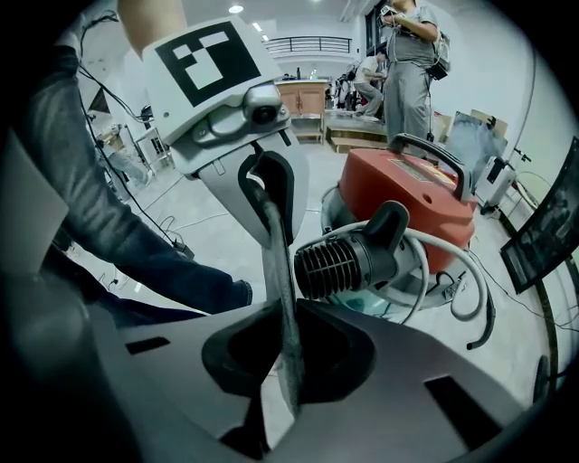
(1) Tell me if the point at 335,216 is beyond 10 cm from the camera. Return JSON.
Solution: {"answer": true}
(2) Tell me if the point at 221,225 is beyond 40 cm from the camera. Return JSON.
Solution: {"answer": true}
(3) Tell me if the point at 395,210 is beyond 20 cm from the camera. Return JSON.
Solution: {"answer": false}
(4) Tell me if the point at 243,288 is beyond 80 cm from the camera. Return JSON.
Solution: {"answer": false}
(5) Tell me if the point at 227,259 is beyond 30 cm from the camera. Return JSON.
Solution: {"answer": true}
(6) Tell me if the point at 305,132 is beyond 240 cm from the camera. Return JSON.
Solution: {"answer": false}
